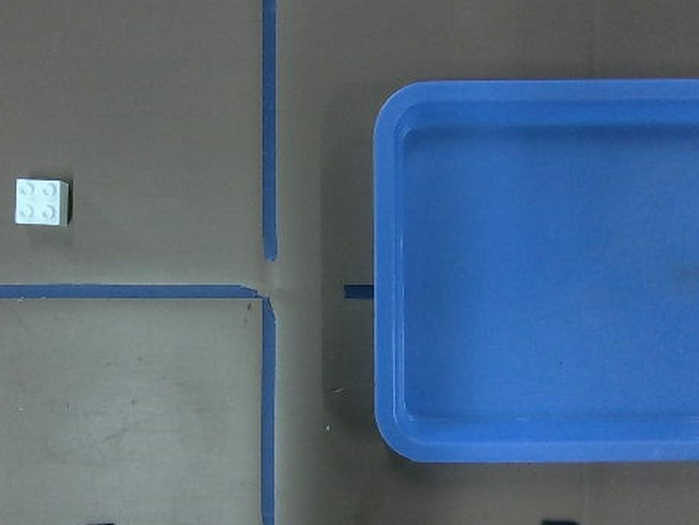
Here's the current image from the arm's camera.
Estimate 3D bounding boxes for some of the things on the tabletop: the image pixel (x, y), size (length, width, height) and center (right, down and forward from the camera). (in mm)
- white toy brick: [39, 202]; [35, 33, 16]; [-226, -44, 491] mm

